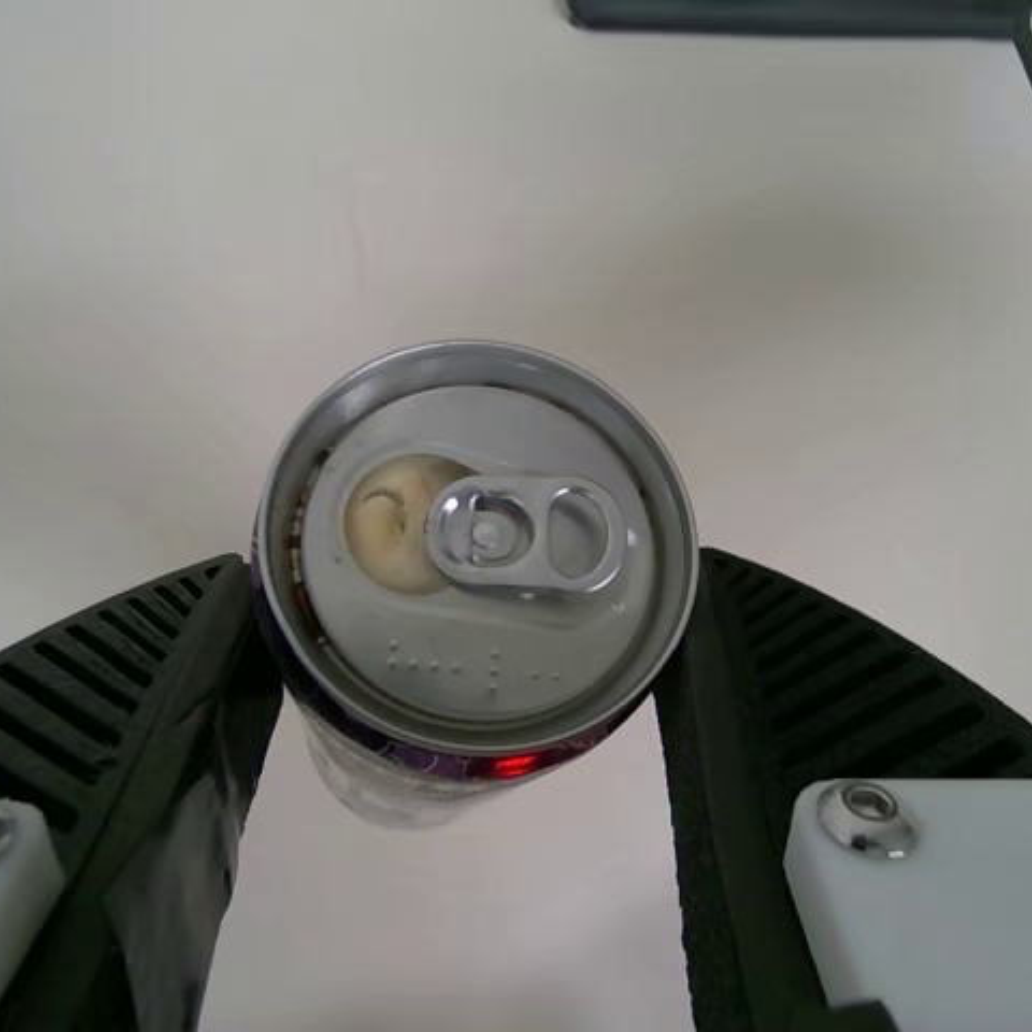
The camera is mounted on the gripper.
**Question:** Measured side to side, is the can at pixel (474, 538) larger than 10 cm? Yes or no?
**Answer:** no

